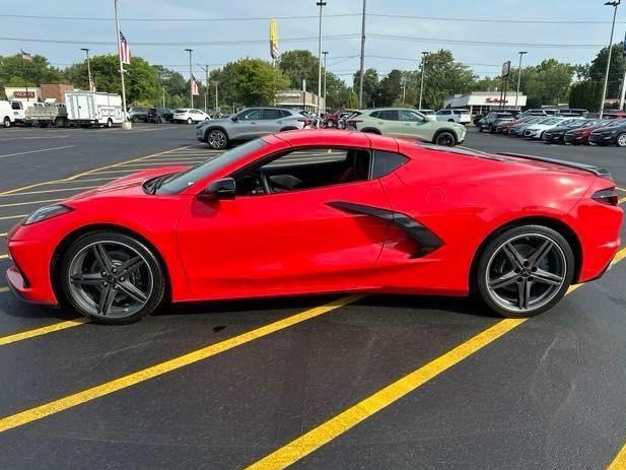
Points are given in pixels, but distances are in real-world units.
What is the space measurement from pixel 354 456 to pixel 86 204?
99.0 inches

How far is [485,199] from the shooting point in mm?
3497

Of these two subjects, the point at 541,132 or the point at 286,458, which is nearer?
the point at 286,458

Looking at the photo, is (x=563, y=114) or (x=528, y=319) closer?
(x=528, y=319)

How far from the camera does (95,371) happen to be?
9.83ft

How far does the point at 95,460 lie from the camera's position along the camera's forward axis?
2227 millimetres

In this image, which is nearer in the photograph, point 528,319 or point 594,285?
point 528,319

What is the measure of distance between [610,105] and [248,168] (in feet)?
290

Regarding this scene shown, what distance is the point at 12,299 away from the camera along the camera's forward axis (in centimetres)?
404

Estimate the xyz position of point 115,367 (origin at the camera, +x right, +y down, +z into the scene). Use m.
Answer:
(-1.23, 0.83, 3.03)

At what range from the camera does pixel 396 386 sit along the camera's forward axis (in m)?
2.82

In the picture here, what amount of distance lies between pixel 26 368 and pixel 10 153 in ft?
50.9

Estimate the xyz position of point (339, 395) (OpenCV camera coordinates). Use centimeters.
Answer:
(15, 90, 272)

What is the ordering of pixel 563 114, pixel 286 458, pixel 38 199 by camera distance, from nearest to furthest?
pixel 286 458, pixel 38 199, pixel 563 114

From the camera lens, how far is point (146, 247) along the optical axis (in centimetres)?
342

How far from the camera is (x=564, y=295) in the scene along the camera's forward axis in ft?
13.4

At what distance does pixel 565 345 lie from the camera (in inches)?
130

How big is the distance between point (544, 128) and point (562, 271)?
27676mm

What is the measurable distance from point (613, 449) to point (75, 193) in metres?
8.68

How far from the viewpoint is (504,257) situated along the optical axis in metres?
3.65

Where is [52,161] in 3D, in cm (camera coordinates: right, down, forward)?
(-722, -202, 1351)

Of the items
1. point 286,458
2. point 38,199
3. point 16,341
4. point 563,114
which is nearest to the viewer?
point 286,458

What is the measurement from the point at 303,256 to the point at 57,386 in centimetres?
171
